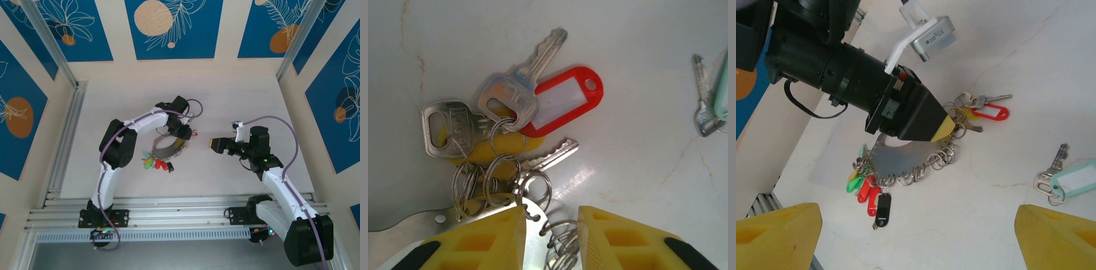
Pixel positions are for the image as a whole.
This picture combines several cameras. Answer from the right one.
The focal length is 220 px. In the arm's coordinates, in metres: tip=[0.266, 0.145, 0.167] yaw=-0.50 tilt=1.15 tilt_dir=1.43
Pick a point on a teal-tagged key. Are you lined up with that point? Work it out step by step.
Teal-tagged key: pixel (1068, 176)
Where the gripper would land if lowered straight down: (1024, 245)
Gap right in the picture ~ 0.051 m
Gap up in the picture ~ 0.053 m
Picture right, in the arm's axes = (cos(yaw), sin(yaw)) = (cos(-0.50), sin(-0.50)) = (0.878, -0.479)
Picture up, in the arm's axes = (-sin(yaw), cos(yaw)) = (0.479, 0.878)
Move = gap right * picture right + gap up * picture up = 0.051 * (0.878, -0.479) + 0.053 * (0.479, 0.878) = (0.070, 0.022) m
Goal = tip + move = (0.266, 0.145) + (0.070, 0.022) = (0.336, 0.167) m
Length of the move = sqrt(0.070**2 + 0.022**2) = 0.073 m
Lined up (within 0.02 m)? 0.073 >= 0.02, so no
